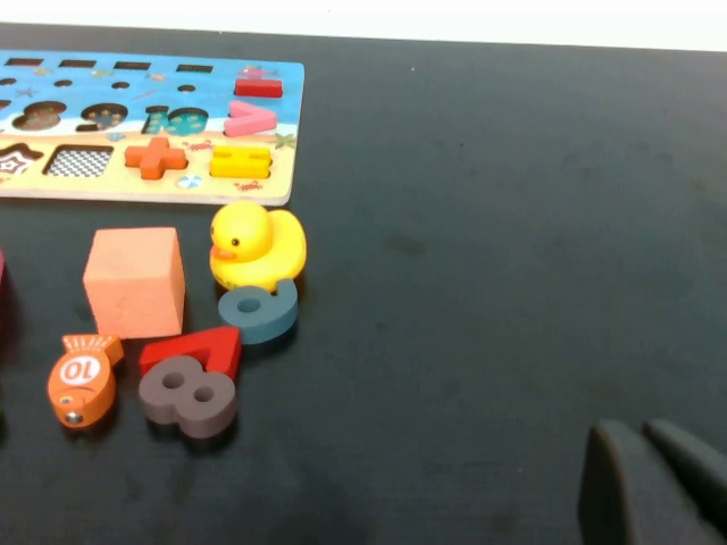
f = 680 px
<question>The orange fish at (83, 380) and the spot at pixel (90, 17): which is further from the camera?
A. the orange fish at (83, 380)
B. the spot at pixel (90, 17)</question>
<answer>B</answer>
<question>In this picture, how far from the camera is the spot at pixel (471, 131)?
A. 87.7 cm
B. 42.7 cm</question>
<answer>B</answer>
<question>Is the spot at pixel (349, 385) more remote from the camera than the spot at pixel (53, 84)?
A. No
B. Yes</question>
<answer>A</answer>
